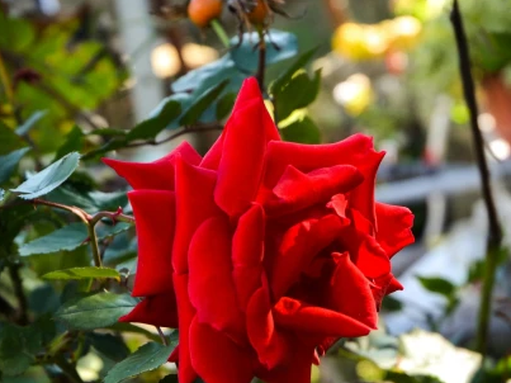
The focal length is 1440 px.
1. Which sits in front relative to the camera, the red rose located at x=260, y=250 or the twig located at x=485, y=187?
the red rose
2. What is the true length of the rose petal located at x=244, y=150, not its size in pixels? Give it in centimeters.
4.3 cm
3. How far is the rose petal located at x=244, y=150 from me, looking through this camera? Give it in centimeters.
44.6 cm
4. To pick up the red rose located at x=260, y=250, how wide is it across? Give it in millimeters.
94 mm
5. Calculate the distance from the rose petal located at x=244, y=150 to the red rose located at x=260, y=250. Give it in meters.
0.035 m
